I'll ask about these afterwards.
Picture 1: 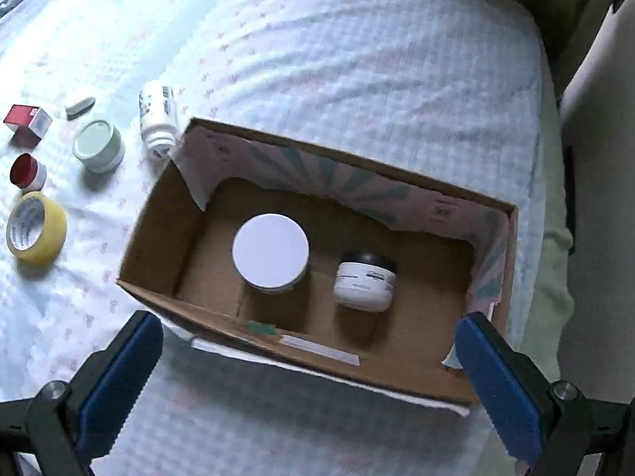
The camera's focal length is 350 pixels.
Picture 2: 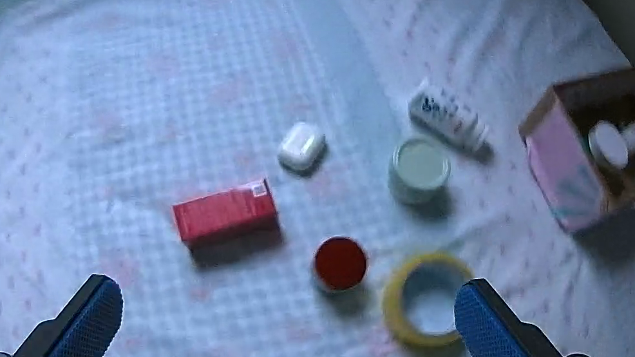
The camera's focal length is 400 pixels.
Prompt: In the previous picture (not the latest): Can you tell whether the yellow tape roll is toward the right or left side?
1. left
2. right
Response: 1. left

